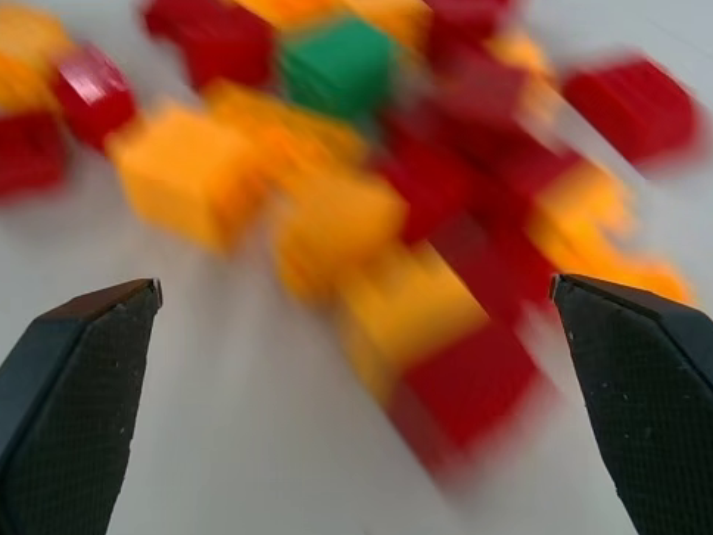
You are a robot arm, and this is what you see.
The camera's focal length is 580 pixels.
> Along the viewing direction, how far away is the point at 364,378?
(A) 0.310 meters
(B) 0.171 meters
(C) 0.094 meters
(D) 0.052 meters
B
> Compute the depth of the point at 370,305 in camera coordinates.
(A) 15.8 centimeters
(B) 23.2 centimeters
A
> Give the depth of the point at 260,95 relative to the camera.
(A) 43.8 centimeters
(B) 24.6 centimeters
B
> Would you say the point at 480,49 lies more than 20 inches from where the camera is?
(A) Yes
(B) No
B
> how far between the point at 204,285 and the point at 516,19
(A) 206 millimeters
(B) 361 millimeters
A
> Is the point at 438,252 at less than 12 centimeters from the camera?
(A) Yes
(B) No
B
